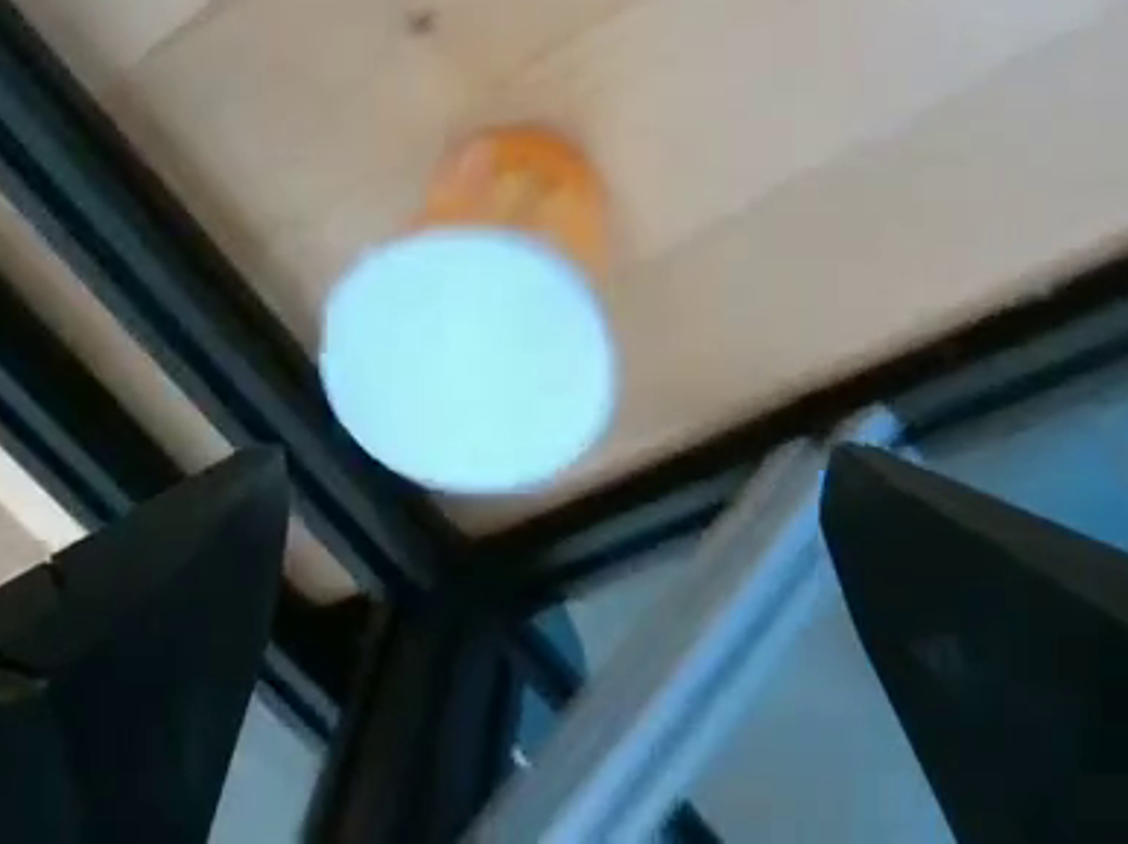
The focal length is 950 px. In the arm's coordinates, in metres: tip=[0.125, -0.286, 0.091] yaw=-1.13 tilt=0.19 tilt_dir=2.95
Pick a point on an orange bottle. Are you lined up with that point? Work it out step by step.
Orange bottle: at (489, 319)
Spot straight below the gripper: (548, 352)
Gap right in the image: about -0.009 m
Gap up in the image: about 0.004 m
Image right, in the arm's axes = (cos(yaw), sin(yaw)) = (cos(-1.13), sin(-1.13)) = (0.427, -0.904)
Image up, in the arm's axes = (-sin(yaw), cos(yaw)) = (0.904, 0.427)
Move = gap right * image right + gap up * image up = -0.009 * (0.427, -0.904) + 0.004 * (0.904, 0.427) = (0.000, 0.010) m
Goal = tip + move = (0.125, -0.286) + (0.000, 0.010) = (0.125, -0.276) m
Distance to move = sqrt(0.000^2 + 0.010^2) = 0.010 m
Lined up (within 0.02 m)? 0.010 < 0.02, so yes
